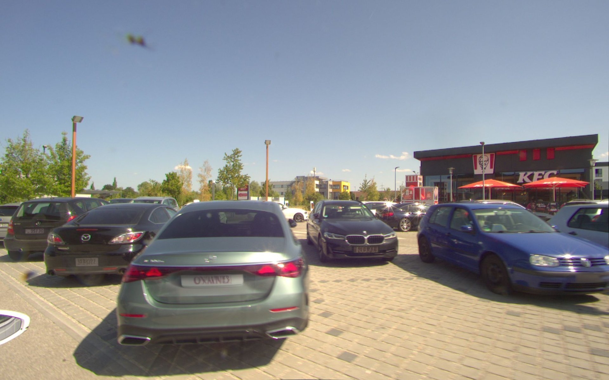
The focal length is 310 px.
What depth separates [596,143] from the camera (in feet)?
85.2

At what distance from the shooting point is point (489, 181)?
88.9 ft

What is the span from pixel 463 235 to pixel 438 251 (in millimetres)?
1031

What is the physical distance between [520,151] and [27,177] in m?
37.6

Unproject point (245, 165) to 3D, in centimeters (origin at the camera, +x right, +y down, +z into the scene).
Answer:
(-563, -271, 2924)

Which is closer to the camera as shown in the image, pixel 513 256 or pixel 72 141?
pixel 513 256

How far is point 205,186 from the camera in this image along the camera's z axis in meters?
58.6

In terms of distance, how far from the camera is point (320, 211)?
8746mm

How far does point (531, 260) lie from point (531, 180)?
3028cm

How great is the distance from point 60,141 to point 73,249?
55.5 feet

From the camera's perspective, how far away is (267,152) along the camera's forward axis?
2453 cm

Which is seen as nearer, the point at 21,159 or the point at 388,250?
the point at 388,250

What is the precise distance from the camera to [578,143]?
2586 cm

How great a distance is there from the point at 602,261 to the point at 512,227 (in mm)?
2217

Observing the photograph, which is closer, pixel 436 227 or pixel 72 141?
pixel 436 227

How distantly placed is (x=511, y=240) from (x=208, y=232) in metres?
4.70

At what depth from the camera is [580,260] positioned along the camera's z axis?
4375 millimetres

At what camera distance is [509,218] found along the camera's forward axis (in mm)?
6741

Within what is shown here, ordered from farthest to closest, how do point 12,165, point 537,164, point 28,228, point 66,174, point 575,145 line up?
point 537,164 > point 575,145 > point 66,174 > point 12,165 > point 28,228

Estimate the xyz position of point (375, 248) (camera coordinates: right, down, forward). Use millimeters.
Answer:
(1593, 1130, 7010)

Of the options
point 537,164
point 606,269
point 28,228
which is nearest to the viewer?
point 606,269

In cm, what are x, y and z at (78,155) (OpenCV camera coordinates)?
(-1373, -239, 1889)

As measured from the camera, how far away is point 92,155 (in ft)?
63.0
